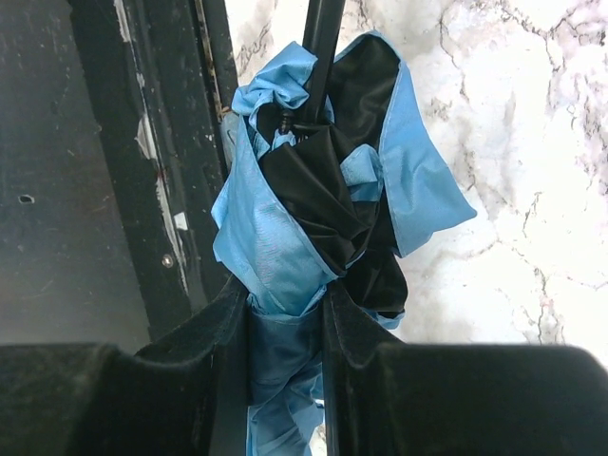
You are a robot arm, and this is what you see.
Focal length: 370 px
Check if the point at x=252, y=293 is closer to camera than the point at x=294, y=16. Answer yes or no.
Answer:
Yes
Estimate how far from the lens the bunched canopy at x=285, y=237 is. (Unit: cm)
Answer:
I'd say 9.4 cm.
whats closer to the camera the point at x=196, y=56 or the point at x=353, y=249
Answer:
Pretty sure it's the point at x=353, y=249.
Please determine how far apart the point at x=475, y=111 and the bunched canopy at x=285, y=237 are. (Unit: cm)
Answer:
~19.2 cm
